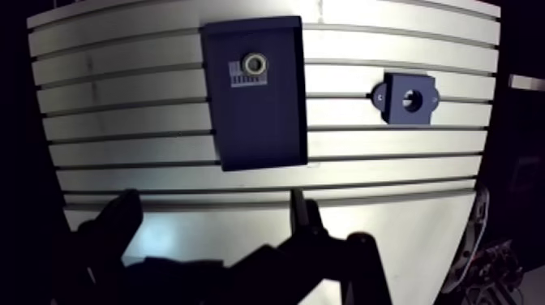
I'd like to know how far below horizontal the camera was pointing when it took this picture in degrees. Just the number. 67
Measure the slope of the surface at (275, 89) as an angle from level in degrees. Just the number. 1
